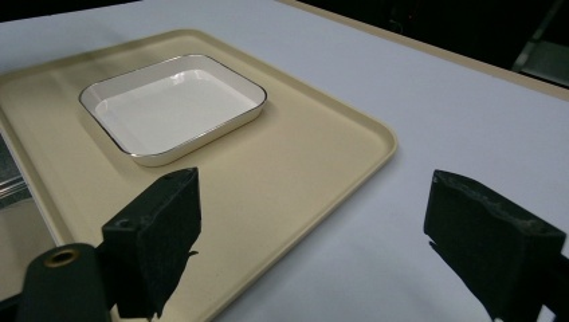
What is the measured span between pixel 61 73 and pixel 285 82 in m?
0.277

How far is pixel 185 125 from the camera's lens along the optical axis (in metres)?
0.294

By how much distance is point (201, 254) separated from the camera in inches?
7.75

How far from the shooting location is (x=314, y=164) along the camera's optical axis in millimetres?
260

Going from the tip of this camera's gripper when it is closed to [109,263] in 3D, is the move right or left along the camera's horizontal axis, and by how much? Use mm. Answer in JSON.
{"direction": "left", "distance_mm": 48}

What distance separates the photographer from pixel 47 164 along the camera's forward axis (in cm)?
24.9

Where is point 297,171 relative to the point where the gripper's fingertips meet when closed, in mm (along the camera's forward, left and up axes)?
(141, -3, -2)

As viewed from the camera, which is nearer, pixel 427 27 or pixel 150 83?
pixel 150 83

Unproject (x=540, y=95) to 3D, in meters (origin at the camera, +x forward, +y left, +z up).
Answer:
(0.365, -0.323, 0.082)

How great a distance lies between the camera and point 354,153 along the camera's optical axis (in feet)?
0.889

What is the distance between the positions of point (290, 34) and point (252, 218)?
0.369 meters

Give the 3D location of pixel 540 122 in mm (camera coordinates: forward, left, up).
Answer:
(326, -288, 43)

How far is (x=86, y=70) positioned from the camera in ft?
1.197

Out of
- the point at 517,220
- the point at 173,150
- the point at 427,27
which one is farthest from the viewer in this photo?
the point at 427,27

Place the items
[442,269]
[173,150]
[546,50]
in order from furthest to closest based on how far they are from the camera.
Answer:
[546,50], [173,150], [442,269]

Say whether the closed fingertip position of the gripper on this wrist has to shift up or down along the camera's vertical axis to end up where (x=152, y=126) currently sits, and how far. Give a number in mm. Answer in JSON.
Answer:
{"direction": "up", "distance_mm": 40}

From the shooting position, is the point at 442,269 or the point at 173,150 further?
the point at 173,150

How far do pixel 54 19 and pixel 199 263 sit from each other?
0.553 metres

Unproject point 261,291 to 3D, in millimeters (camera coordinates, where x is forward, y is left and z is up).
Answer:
(183, 14, -83)

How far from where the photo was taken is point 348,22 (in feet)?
1.756

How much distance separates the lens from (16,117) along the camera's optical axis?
0.960 feet

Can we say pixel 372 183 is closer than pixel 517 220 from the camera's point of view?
No

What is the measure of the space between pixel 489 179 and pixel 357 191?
125 millimetres

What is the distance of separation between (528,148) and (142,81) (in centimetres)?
42.6

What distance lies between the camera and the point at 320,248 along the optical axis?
0.206 metres

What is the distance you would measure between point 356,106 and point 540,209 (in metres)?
0.191

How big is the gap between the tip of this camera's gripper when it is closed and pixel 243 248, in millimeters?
109
